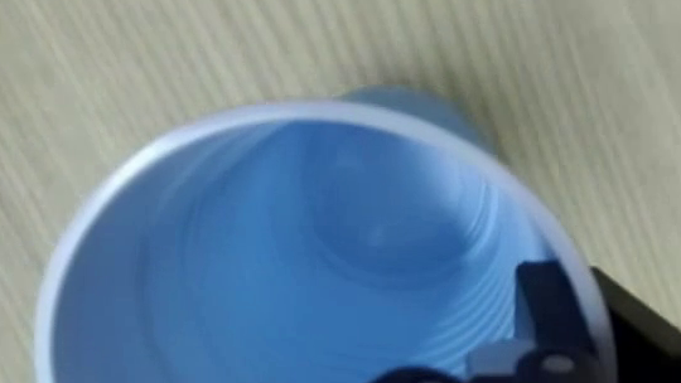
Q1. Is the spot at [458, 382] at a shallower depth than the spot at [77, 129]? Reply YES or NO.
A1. YES

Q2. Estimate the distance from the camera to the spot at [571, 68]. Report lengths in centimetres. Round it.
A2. Approx. 27 cm

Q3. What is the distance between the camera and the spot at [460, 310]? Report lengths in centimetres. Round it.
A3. Approx. 25 cm

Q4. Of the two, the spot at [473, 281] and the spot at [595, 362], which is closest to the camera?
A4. The spot at [595, 362]

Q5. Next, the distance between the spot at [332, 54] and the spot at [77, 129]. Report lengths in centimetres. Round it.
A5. Approx. 9 cm

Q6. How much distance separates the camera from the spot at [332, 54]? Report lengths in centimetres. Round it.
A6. Approx. 28 cm

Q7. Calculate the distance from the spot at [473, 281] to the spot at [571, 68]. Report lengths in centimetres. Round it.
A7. Approx. 7 cm

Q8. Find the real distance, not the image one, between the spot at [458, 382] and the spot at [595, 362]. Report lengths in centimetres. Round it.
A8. Approx. 2 cm

